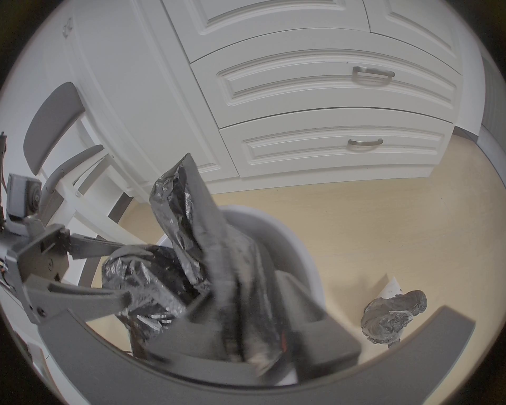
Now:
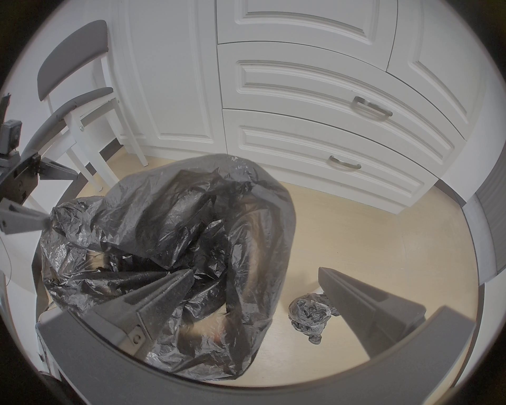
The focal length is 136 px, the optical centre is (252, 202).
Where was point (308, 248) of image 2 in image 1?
[358, 248]
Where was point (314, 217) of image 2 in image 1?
[352, 212]
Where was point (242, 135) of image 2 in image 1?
[248, 150]
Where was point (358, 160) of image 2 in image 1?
[376, 134]
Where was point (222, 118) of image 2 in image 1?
[221, 140]
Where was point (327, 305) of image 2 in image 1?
[406, 310]
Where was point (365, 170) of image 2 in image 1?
[386, 142]
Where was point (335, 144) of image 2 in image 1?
[349, 126]
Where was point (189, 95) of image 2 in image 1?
[180, 127]
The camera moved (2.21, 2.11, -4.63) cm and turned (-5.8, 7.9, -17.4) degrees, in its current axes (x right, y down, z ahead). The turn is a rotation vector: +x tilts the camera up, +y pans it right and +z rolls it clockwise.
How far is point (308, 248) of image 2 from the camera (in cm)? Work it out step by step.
Match in image 1: (358, 248)
Lens distortion: too large to triangulate
Depth ≈ 38.3 cm
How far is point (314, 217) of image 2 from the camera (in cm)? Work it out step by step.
Match in image 1: (352, 212)
Lens distortion: too large to triangulate
Depth ≈ 44.7 cm
